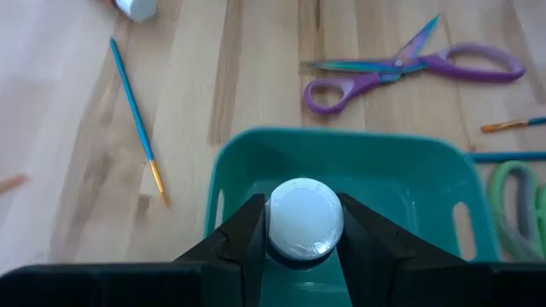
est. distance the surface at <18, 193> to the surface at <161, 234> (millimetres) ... 110
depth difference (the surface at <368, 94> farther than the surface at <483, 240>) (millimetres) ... 93
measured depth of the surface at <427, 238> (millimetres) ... 194
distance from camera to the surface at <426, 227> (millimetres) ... 196
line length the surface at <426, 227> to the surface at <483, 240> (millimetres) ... 44
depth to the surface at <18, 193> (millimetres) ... 198
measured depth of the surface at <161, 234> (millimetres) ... 194
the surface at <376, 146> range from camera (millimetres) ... 176
